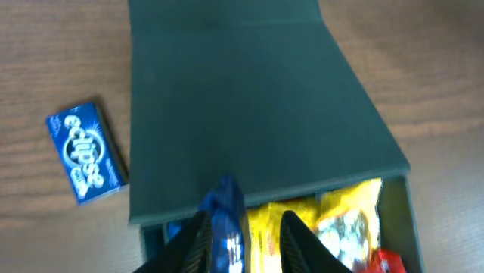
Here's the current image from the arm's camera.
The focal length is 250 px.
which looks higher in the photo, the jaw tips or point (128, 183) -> point (128, 183)
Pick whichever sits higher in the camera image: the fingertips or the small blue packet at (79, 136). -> the small blue packet at (79, 136)
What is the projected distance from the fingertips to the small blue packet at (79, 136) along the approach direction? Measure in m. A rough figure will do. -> approximately 0.11 m
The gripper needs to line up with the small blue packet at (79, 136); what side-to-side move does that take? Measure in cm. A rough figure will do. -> 13 cm to the left
